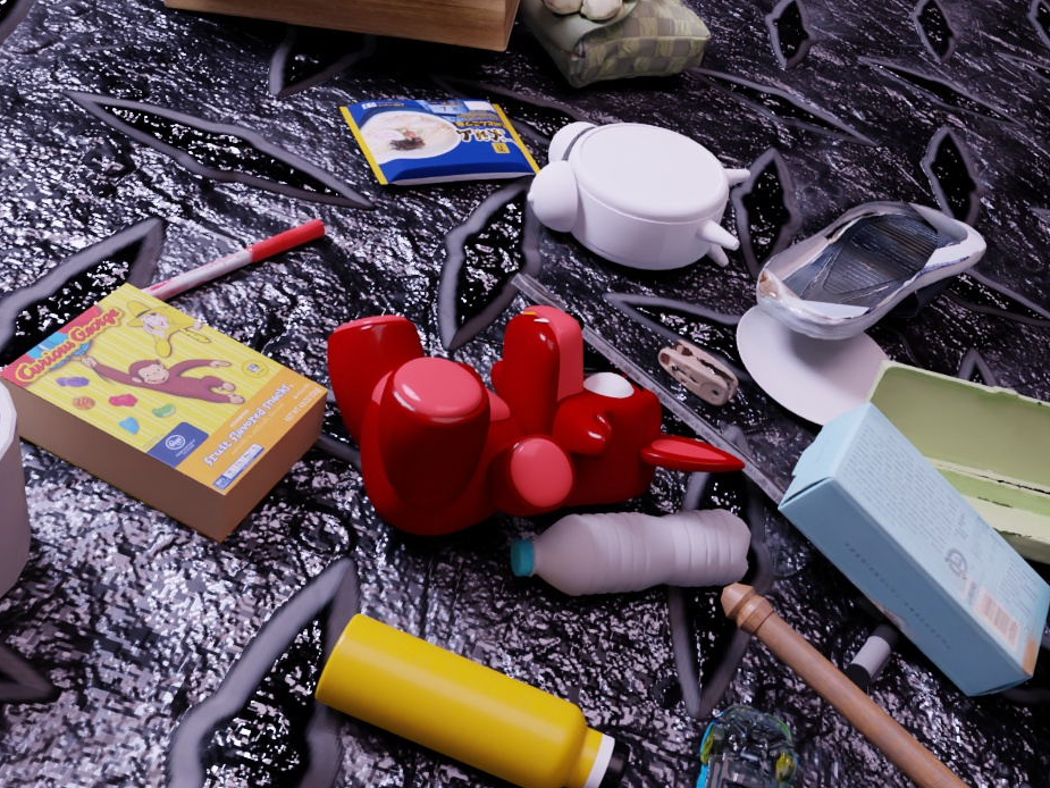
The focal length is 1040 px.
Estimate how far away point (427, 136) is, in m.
0.795
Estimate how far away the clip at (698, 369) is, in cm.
72.5
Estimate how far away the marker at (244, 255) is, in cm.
65.4
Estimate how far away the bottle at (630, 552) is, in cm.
58.4
